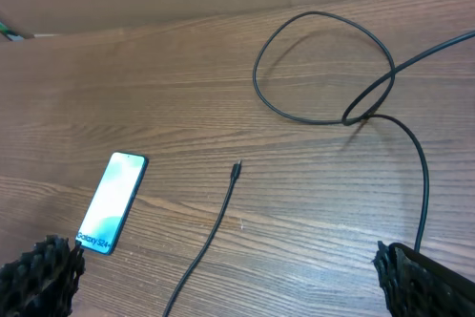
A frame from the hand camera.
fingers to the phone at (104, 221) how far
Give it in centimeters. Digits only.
43.7
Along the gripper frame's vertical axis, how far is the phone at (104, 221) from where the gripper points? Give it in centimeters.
23.4 down
